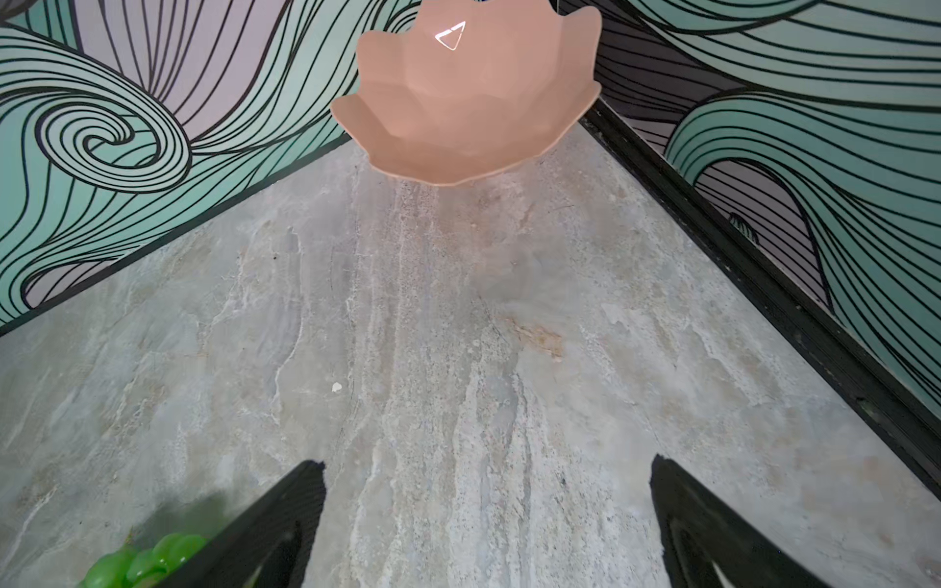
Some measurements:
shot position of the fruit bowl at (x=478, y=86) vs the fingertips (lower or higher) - higher
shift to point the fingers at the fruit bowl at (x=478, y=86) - left 0 cm / up 11 cm
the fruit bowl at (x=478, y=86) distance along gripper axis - 38 cm
